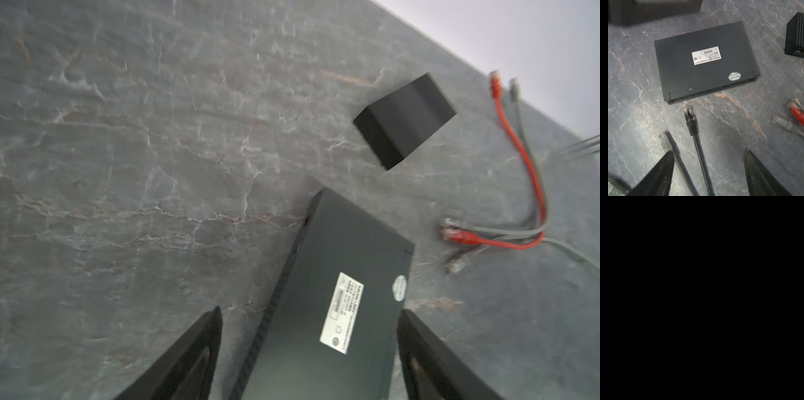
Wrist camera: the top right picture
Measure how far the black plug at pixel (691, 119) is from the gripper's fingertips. 0.088 m
